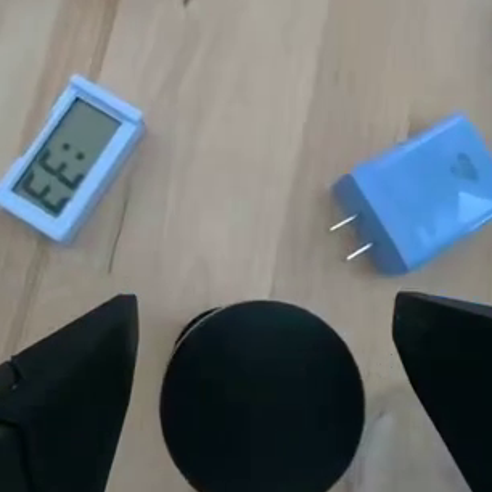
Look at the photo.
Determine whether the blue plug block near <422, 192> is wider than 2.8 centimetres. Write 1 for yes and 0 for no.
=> 1
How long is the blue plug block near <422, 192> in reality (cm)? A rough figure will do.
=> 6 centimetres
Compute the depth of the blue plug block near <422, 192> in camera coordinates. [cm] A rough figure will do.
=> 20 centimetres
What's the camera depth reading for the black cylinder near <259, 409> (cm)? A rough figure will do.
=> 11 centimetres
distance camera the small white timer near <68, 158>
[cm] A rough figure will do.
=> 21 centimetres
